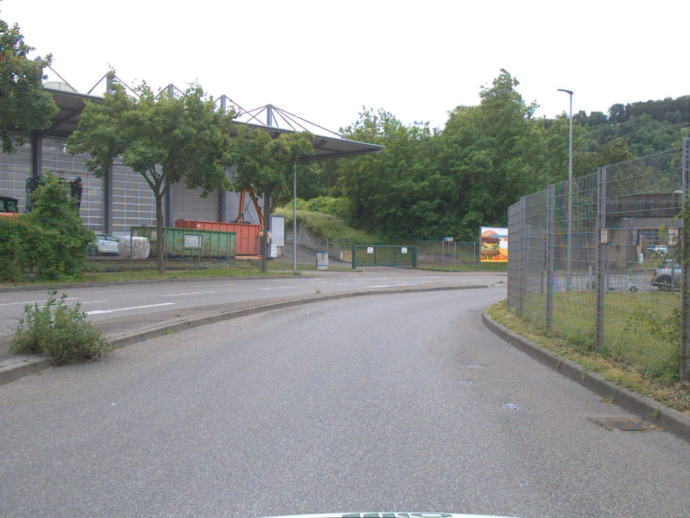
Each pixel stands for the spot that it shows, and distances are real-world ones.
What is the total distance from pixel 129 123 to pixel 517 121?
130 feet

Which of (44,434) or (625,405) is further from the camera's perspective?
(625,405)

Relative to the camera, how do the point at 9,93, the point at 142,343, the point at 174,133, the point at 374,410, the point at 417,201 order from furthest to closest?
1. the point at 417,201
2. the point at 174,133
3. the point at 9,93
4. the point at 142,343
5. the point at 374,410

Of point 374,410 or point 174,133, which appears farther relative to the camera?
point 174,133

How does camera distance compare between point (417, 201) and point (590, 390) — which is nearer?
point (590, 390)

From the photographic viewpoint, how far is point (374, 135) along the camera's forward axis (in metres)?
68.9

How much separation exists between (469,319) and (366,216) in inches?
2264

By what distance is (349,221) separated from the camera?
74917 mm

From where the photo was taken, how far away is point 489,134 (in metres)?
64.7

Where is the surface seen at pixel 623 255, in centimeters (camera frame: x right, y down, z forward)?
(363, -4, 899)

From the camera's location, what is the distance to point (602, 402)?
745cm

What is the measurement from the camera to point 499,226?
6098 centimetres

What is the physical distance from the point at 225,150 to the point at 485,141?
1337 inches

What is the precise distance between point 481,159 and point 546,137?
6.61 meters

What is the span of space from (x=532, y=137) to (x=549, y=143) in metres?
2.10

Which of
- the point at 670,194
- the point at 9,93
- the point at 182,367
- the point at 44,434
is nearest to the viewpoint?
the point at 44,434

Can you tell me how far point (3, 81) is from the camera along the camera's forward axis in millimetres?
24560

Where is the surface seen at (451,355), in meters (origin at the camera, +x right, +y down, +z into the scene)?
(1.67, 1.44, 10.88)

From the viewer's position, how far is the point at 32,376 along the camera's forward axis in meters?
8.21

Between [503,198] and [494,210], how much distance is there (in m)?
1.81

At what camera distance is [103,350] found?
9524 mm

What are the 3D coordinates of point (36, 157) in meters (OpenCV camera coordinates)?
(-20.29, -6.38, 46.25)

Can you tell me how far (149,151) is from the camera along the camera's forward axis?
29706 mm
